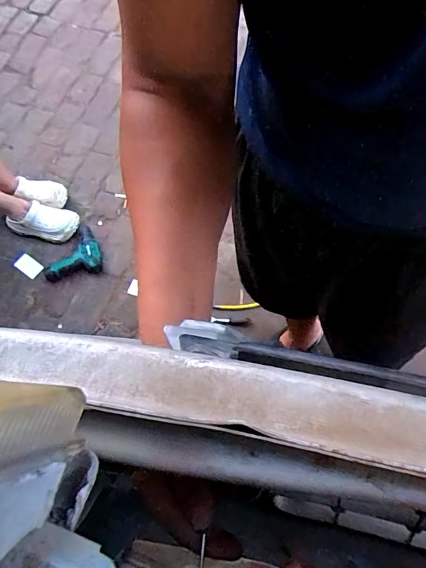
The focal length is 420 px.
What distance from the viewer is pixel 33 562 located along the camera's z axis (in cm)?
9.9

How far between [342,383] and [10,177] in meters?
1.729

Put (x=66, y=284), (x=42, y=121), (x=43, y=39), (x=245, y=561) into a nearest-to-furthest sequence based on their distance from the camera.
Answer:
(x=245, y=561) < (x=66, y=284) < (x=42, y=121) < (x=43, y=39)

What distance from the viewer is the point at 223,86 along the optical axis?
38.0 cm

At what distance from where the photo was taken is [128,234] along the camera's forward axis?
1.579 metres

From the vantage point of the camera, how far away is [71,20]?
2.014 metres

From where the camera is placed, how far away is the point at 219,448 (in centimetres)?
16.9

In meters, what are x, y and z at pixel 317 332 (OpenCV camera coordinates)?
(0.319, 0.150, 1.261)

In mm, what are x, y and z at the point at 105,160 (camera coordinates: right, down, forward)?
(-422, -487, 1726)

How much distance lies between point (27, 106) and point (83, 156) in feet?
1.211

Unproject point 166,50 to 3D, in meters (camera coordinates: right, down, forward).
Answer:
(-0.037, -0.190, 0.355)

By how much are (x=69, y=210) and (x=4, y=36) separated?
1047 mm

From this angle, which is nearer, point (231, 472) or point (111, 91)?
point (231, 472)

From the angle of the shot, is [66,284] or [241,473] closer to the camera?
[241,473]

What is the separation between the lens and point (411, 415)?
168 mm

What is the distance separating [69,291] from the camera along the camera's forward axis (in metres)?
1.444

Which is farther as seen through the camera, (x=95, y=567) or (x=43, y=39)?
(x=43, y=39)

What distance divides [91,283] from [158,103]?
1162mm

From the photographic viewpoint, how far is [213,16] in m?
0.354

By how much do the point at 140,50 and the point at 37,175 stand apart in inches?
56.30

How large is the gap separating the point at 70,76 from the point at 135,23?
175.6cm

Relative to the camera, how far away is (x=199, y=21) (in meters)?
0.353

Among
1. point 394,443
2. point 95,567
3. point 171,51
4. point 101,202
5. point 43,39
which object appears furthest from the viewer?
point 43,39
